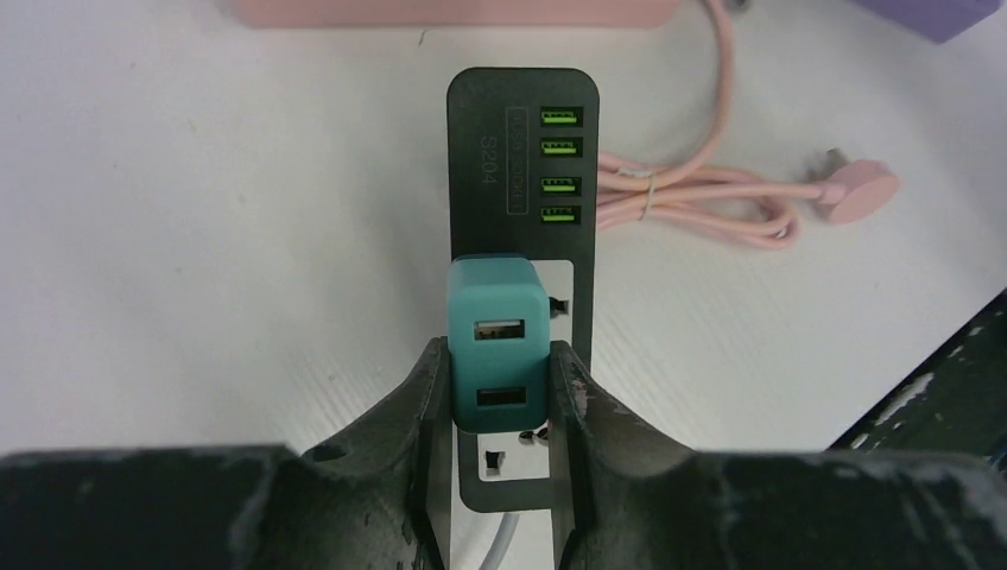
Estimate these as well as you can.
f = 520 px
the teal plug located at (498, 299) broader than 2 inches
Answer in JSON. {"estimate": false}
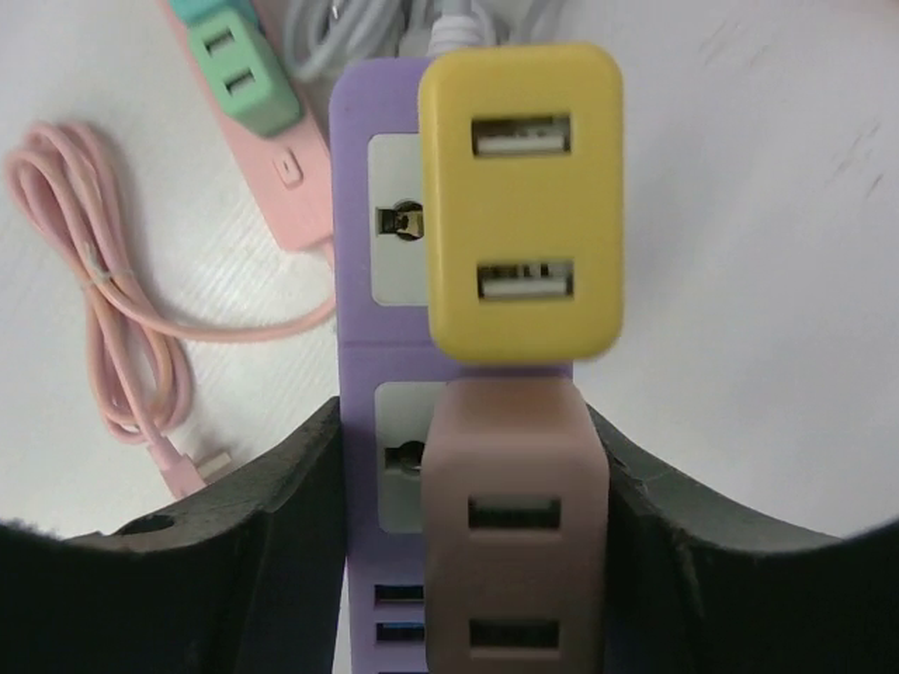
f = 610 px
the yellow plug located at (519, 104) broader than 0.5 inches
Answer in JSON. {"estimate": true}
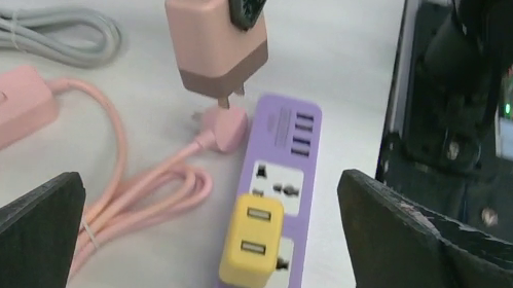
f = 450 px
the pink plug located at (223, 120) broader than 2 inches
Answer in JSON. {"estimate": false}
